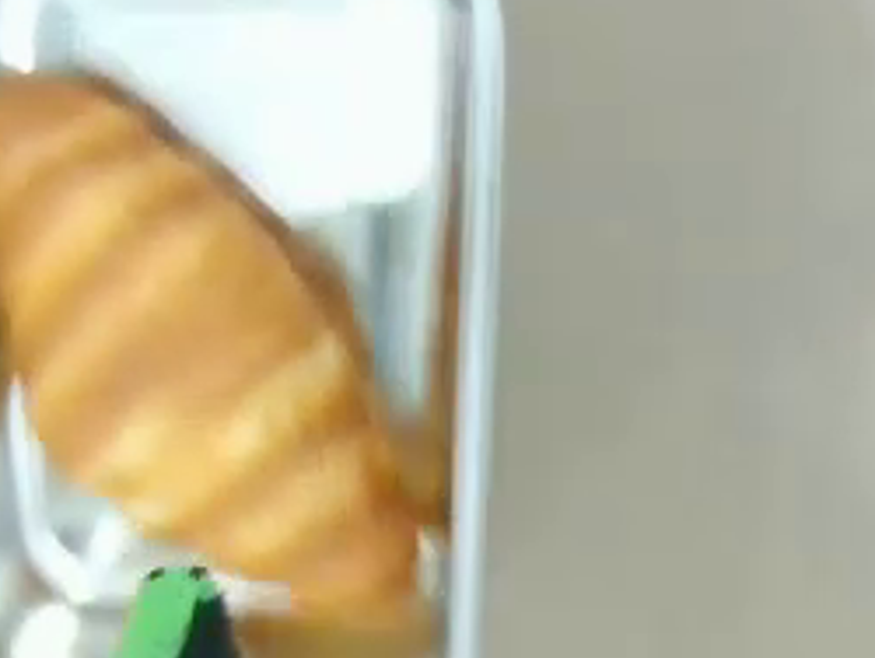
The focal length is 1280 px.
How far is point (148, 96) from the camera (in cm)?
27.3
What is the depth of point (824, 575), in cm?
31.7
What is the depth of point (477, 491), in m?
0.302
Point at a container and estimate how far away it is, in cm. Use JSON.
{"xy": [302, 12], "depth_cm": 27.1}
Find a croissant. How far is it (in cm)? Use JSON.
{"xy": [187, 344], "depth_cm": 24.5}
